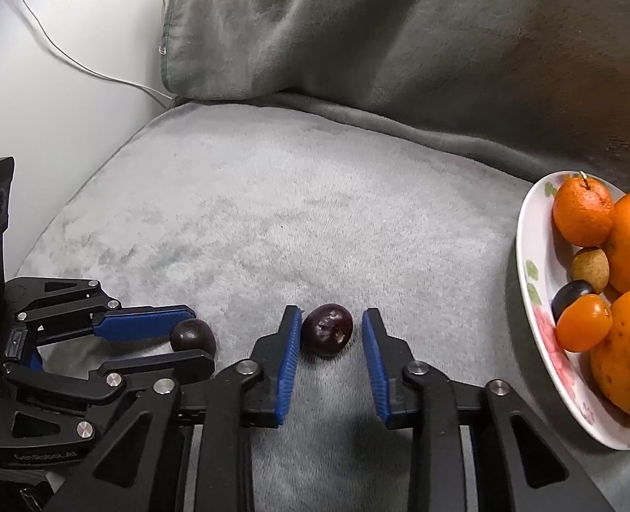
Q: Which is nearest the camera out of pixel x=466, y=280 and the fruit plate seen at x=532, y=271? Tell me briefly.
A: The fruit plate seen at x=532, y=271, I think.
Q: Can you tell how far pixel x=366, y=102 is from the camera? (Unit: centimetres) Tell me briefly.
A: It's about 22.1 cm away.
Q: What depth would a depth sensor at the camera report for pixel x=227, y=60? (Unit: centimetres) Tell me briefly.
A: That's 24.7 cm.
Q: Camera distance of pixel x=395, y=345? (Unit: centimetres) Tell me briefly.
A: Pixel x=395, y=345 sits about 9.1 cm away.
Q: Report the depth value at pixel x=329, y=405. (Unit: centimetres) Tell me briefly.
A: 10.7 cm or so.
